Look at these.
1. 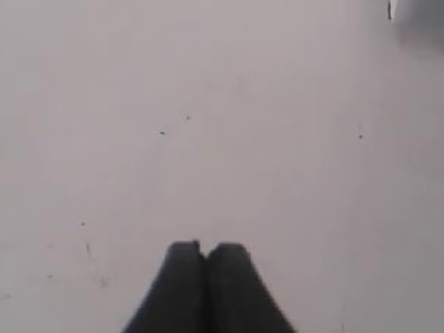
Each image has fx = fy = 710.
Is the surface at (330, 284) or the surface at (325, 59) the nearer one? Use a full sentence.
Of the surface at (330, 284) and the surface at (325, 59), the camera is closer to the surface at (330, 284).
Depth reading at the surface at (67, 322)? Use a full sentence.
From the lens, the surface at (67, 322) is about 26.2 centimetres away.
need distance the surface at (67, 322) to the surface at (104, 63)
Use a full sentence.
The straight-line distance between the surface at (67, 322) and the surface at (104, 63) is 14.8 centimetres.
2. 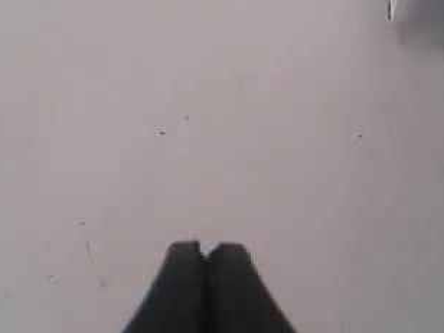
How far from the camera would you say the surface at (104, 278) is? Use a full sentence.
The estimated depth of the surface at (104, 278) from the camera is 27.5 centimetres.
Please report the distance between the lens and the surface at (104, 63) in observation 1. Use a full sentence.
The camera sees the surface at (104, 63) in observation 1 at a depth of 36.2 centimetres.
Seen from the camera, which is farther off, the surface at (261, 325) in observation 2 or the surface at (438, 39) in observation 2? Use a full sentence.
When the surface at (261, 325) in observation 2 and the surface at (438, 39) in observation 2 are compared by camera distance, the farther is the surface at (438, 39) in observation 2.
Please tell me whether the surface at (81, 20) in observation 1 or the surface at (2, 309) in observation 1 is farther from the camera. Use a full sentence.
From the camera's viewpoint, the farther of the surface at (81, 20) in observation 1 and the surface at (2, 309) in observation 1 is the surface at (81, 20) in observation 1.
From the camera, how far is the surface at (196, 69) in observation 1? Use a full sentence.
The surface at (196, 69) in observation 1 sits 36.0 centimetres from the camera.
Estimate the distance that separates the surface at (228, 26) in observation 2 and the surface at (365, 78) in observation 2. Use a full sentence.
Measured point to point, the surface at (228, 26) in observation 2 and the surface at (365, 78) in observation 2 are 8.1 centimetres apart.
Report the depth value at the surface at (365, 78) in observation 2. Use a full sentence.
From the lens, the surface at (365, 78) in observation 2 is about 35.9 centimetres away.
